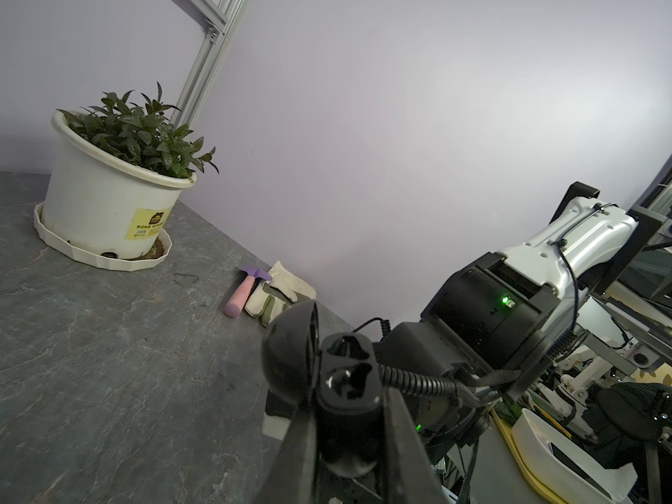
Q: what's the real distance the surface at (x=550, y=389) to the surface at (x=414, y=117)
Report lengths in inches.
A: roughly 46.4 inches
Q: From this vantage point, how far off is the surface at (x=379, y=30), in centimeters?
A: roughly 63.3 centimeters
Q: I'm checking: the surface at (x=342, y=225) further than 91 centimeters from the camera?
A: no
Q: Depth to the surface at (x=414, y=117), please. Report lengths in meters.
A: roughly 0.656 meters
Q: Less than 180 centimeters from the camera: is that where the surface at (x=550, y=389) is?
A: yes
